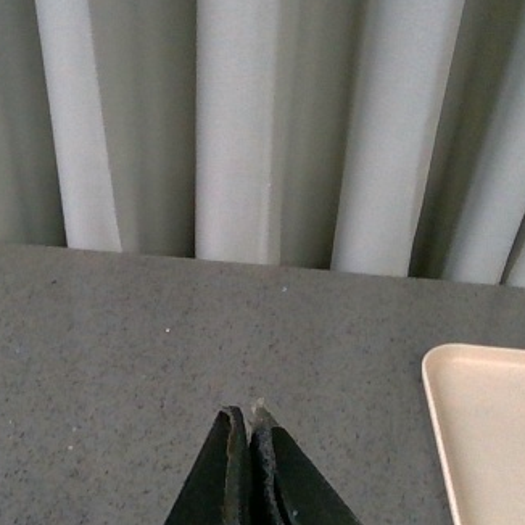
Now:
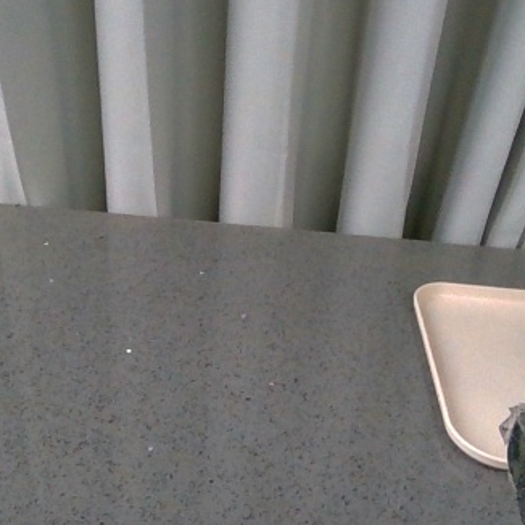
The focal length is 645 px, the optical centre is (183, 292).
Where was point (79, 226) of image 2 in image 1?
[29, 267]
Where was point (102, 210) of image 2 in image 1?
[59, 244]
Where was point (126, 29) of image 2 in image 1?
[71, 38]
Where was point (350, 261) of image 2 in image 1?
[346, 310]
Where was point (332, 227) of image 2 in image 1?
[326, 263]
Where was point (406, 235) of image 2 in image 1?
[413, 273]
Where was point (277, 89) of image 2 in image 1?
[257, 107]
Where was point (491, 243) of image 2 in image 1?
[514, 282]
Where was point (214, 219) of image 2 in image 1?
[189, 254]
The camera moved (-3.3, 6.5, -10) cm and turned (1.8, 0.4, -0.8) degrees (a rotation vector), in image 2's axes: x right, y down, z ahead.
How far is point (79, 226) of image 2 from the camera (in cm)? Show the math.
Same point in image 1: (29, 267)
Lens distortion: small
Corrected for the turn = (29, 267) rotated by (-1.8, -0.4, 0.8) degrees = (25, 285)
Parallax in y = 285 - 226 = 59 px
Pixels from centre = 285 - 292 = -7 px
Depth = (focal length * move down - pixels from centre * move ahead) / parallax = (645 * 6.5 - (-7) * (-10)) / 59 = (4192.5 - 70) / 59 = 4122.5 / 59 = 69.9 cm
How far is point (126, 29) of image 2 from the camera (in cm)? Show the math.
Same point in image 1: (71, 38)
Lens distortion: small
Corrected for the turn = (71, 38) rotated by (-1.8, -0.4, 0.8) degrees = (71, 59)
Parallax in x = 71 - 126 = -55 px
Pixels from centre = 71 - 183 = -112 px
Depth = (focal length * move right - pixels from centre * move ahead) / parallax = (645 * (-3.3) - (-112) * (-10)) / (-55) = (-2128.5 - 1120) / (-55) = -3248.5 / (-55) = 59.1 cm
